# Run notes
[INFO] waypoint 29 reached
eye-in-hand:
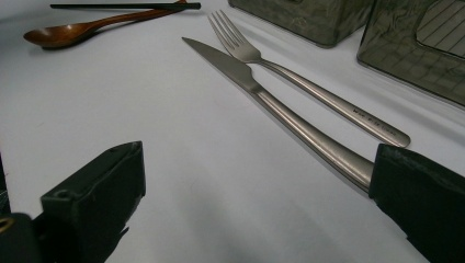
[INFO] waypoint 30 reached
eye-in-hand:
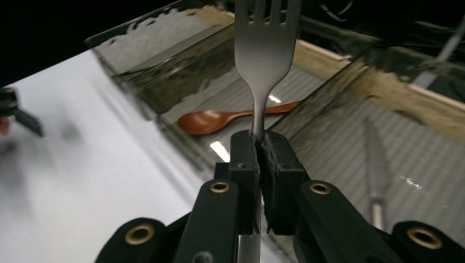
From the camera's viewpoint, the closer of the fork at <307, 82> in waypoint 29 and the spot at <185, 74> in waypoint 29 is the fork at <307, 82> in waypoint 29.
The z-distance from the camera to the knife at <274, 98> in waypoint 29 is 179 mm.
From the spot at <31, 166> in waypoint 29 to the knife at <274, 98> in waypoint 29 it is 184 mm.
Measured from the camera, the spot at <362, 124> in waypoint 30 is 305 mm away.
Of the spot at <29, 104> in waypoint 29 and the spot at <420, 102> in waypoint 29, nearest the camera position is the spot at <420, 102> in waypoint 29.
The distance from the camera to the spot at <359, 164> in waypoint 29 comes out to 139 mm.
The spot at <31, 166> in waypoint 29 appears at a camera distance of 171 mm.
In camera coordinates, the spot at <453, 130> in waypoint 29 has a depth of 146 mm.
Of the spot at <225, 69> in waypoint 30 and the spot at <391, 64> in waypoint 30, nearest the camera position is the spot at <391, 64> in waypoint 30.
